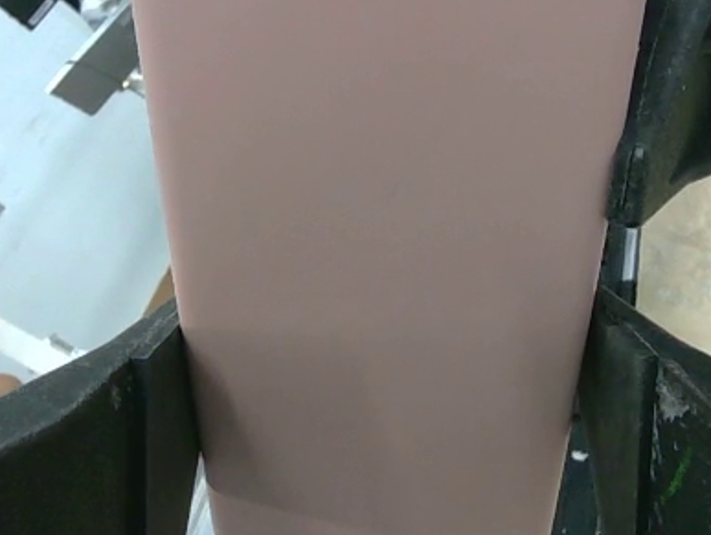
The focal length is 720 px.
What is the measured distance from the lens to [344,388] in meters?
0.12

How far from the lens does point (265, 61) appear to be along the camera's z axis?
0.09m

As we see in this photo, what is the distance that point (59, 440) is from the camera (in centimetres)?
7.9

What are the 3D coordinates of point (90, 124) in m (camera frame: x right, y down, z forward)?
(-0.994, -0.542, 2.743)

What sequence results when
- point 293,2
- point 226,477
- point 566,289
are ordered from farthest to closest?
point 226,477, point 566,289, point 293,2

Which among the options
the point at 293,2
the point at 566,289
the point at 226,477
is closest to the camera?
the point at 293,2

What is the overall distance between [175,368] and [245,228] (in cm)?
2.8

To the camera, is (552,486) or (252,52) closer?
(252,52)

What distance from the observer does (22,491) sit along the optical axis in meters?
0.07

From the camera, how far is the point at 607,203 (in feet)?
0.34

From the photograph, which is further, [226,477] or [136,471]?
[226,477]

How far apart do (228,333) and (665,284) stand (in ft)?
1.93

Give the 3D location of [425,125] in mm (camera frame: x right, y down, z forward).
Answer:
(9, -19, 94)

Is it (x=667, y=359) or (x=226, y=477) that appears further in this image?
(x=226, y=477)

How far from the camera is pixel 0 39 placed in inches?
101.40

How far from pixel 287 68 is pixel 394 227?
0.086ft

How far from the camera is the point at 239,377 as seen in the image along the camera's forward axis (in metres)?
0.12

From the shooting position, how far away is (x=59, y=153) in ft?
8.73

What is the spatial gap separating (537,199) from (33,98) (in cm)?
285.4

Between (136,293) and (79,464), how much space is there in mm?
2841

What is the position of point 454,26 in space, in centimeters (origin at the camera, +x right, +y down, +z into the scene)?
(1.2, -3.0, 8.7)

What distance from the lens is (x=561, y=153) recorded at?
0.10 metres

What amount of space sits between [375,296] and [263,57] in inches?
1.49
